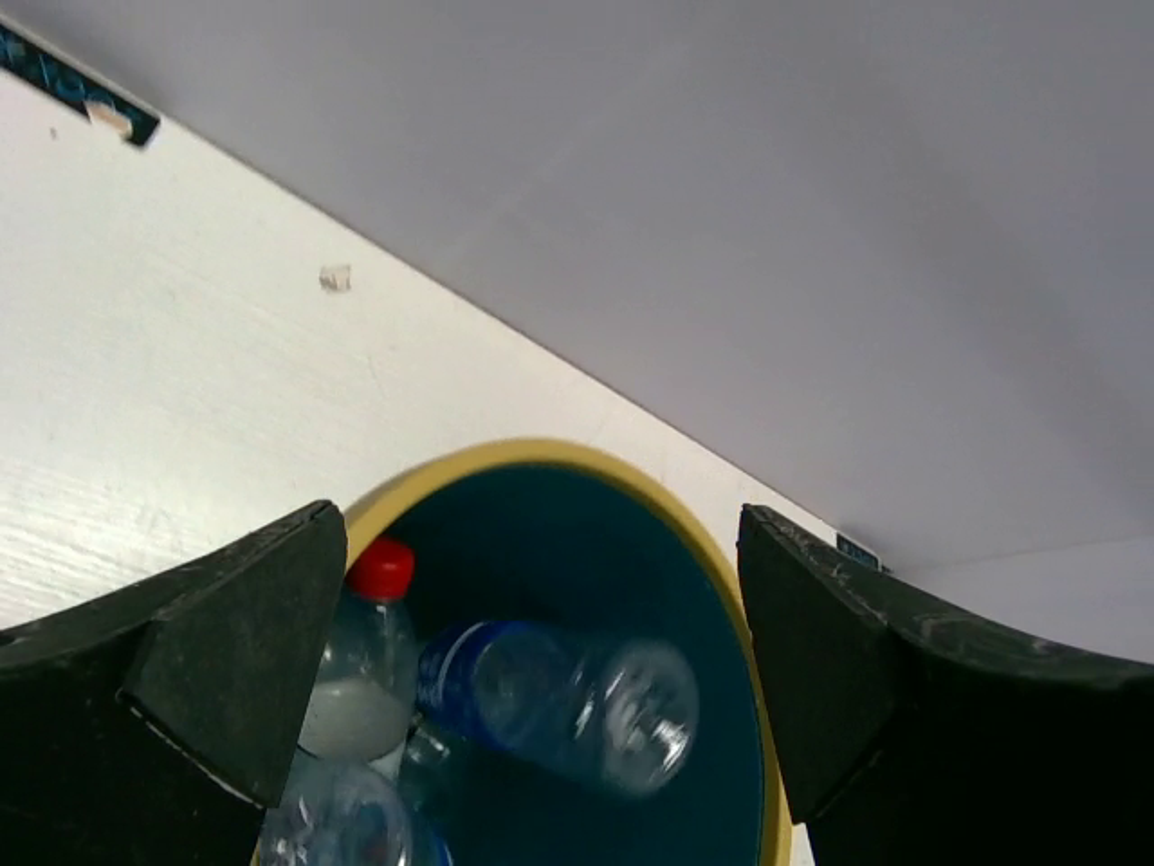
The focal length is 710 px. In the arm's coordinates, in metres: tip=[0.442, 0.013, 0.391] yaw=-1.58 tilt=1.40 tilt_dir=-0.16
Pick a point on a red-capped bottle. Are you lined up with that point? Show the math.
Red-capped bottle: at (359, 668)
Where the gripper would land if lowered vertically: (140, 682)
Gap right in the picture ≈ 0.066 m
Gap up in the picture ≈ -0.001 m
Picture right, in the arm's axes = (cos(yaw), sin(yaw)) = (cos(-1.58), sin(-1.58)) = (-0.009, -1.000)
Picture up, in the arm's axes = (-sin(yaw), cos(yaw)) = (1.000, -0.009)
Move = gap right * picture right + gap up * picture up = 0.066 * (-0.009, -1.000) + (-0.001) * (1.000, -0.009) = (-0.002, -0.066) m
Target = tip + move = (0.442, 0.013) + (-0.002, -0.066) = (0.440, -0.053) m
Length of the move = sqrt((-0.002)^2 + (-0.066)^2) = 0.066 m
Lined up (within 0.02 m)? 0.066 >= 0.02, so no
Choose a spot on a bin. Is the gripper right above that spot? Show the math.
Bin: at (723, 589)
Where the gripper would land if lowered vertically: (140, 682)
Gap right in the picture ≈ 0.185 m
Gap up in the picture ≈ 0.034 m
Picture right, in the arm's axes = (cos(yaw), sin(yaw)) = (cos(-1.58), sin(-1.58)) = (-0.009, -1.000)
Picture up, in the arm's axes = (-sin(yaw), cos(yaw)) = (1.000, -0.009)
Move = gap right * picture right + gap up * picture up = 0.185 * (-0.009, -1.000) + 0.034 * (1.000, -0.009) = (0.032, -0.185) m
Target = tip + move = (0.442, 0.013) + (0.032, -0.185) = (0.474, -0.172) m
Length of the move = sqrt(0.032^2 + (-0.185)^2) = 0.188 m
Lined up (within 0.02 m)? 0.188 >= 0.02, so no
